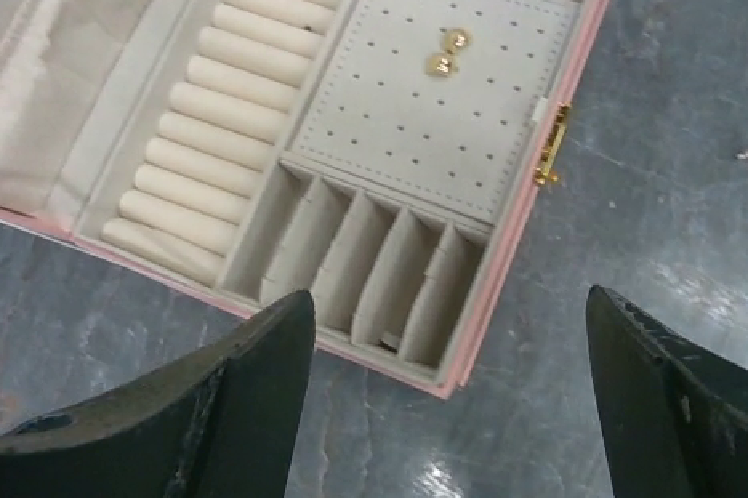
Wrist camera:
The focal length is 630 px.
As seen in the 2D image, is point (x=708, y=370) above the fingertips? no
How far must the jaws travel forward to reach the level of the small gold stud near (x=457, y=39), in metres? 0.156 m
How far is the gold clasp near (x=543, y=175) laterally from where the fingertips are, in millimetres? right: 39 mm
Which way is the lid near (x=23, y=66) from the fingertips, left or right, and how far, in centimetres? left: 16.3 cm
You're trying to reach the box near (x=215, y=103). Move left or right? left
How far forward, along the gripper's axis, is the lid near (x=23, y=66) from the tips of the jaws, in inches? 4.6 in
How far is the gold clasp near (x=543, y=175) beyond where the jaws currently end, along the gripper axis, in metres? 0.101 m
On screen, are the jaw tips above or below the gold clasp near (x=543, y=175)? below
